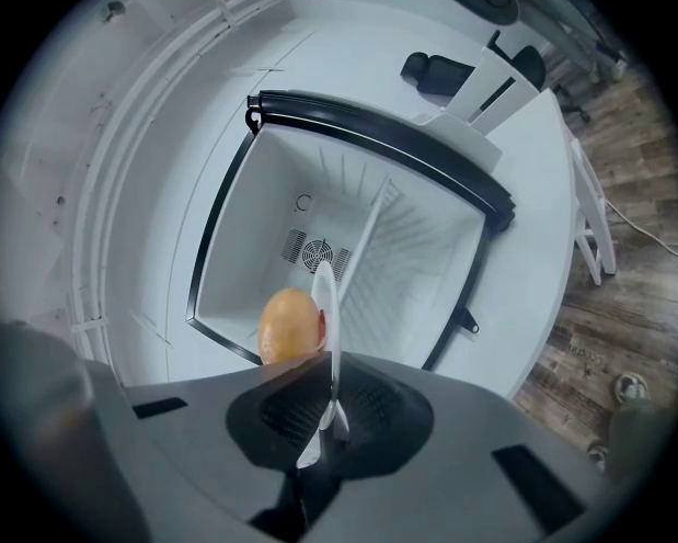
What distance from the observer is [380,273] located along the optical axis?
446mm

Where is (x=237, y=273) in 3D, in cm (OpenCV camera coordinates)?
(-22.7, 0.5, 33.6)

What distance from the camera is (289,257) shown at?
445 millimetres

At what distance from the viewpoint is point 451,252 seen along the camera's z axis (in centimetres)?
28.6

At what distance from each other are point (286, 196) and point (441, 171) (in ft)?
1.15

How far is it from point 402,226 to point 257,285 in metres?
0.44

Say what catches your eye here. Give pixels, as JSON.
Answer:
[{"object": "wire shelf", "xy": [412, 236]}]

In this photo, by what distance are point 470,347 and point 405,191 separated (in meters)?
0.29

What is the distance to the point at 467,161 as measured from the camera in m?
0.18

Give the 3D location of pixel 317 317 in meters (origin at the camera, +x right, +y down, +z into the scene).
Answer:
(-0.020, 0.042, 0.146)

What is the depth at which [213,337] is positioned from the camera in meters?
0.25

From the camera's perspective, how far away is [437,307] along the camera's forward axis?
0.898 ft

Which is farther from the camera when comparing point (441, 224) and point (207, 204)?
point (207, 204)

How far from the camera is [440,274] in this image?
29.9cm

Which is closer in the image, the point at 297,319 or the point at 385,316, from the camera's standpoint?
the point at 297,319

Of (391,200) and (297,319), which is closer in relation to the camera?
(297,319)

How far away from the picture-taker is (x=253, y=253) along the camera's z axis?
372 millimetres

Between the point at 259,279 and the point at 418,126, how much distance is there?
1.601ft
